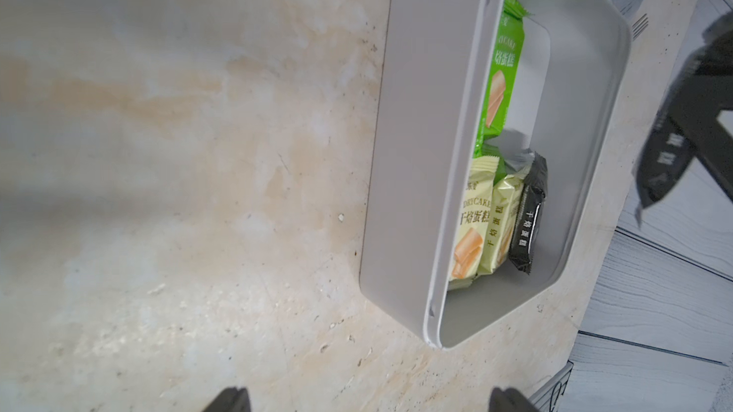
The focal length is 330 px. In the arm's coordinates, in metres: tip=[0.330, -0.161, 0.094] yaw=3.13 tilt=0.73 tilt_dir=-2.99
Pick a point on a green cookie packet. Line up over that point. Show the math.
Green cookie packet: at (508, 42)
Where the gripper would land: (241, 274)
Offset right in the image ≈ 0.161 m
Offset up in the image ≈ 0.095 m
Image right, in the arm's axes = (cos(yaw), sin(yaw)) = (cos(3.13), sin(3.13)) = (-1.000, 0.012)
Image up, in the arm's axes = (-sin(yaw), cos(yaw)) = (-0.012, -1.000)
Move = offset right · image right + offset up · image up = 0.161 · (-1.000, 0.012) + 0.095 · (-0.012, -1.000) = (-0.162, -0.093) m
Goal = tip + move = (0.330, -0.161) + (-0.162, -0.093) = (0.168, -0.254) m
Distance to move = √((-0.162)² + (-0.093)²) = 0.187 m
Lined up before the move (within 0.02 m)? 0.187 ≥ 0.02, so no
